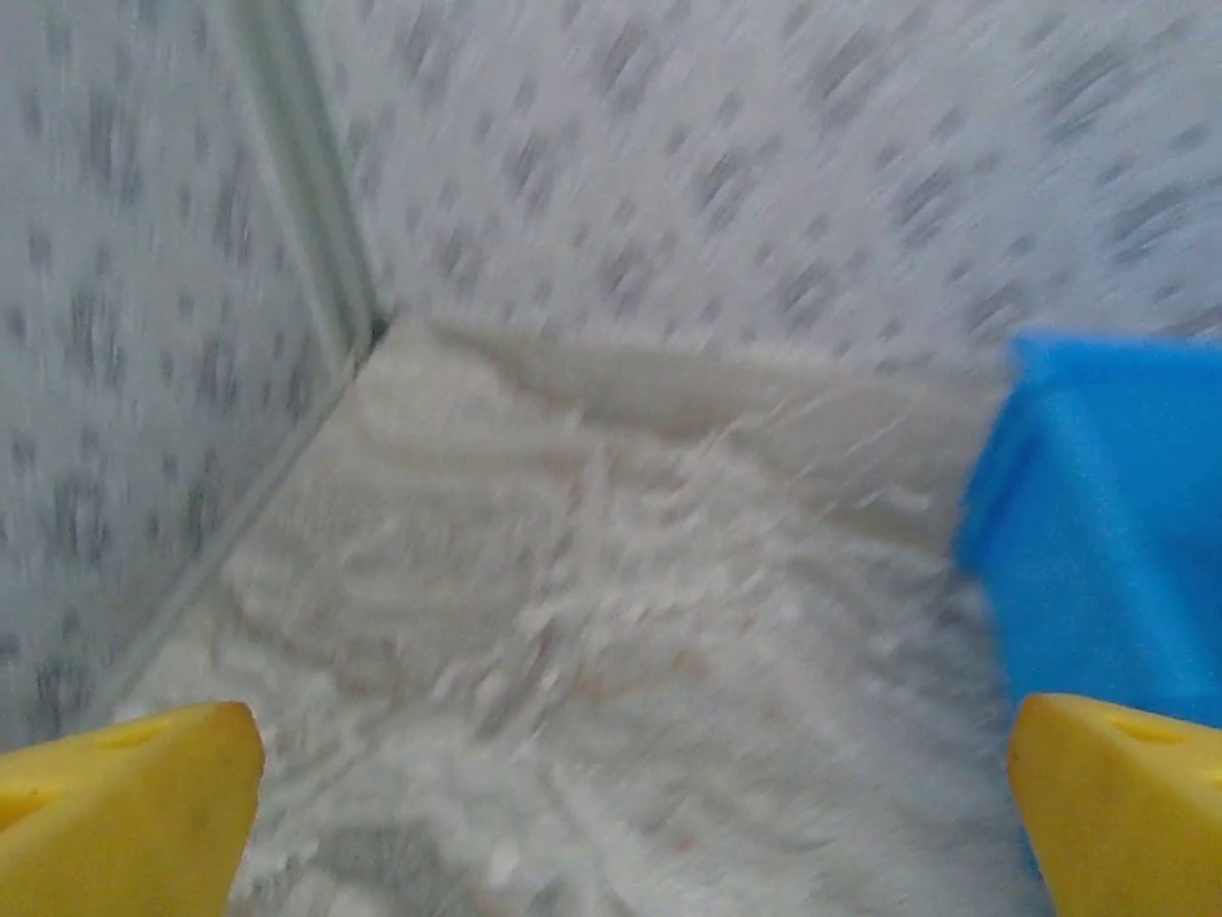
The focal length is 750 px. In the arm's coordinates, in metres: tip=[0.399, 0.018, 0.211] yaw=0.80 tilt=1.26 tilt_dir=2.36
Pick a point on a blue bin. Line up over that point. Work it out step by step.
Blue bin: pixel (1093, 501)
Where the gripper would land: below the image
Offset right in the image ~ 0.159 m
Offset up in the image ~ 0.132 m
Image right, in the arm's axes = (cos(yaw), sin(yaw)) = (cos(0.80), sin(0.80)) = (0.697, 0.717)
Image up, in the arm's axes = (-sin(yaw), cos(yaw)) = (-0.717, 0.697)
Move = offset right * image right + offset up * image up = 0.159 * (0.697, 0.717) + 0.132 * (-0.717, 0.697) = (0.016, 0.206) m
Goal = tip + move = (0.399, 0.018) + (0.016, 0.206) = (0.415, 0.224) m
Distance to move = sqrt(0.016**2 + 0.206**2) = 0.207 m
Lined up before moving (within 0.02 m)? 0.207 >= 0.02, so no
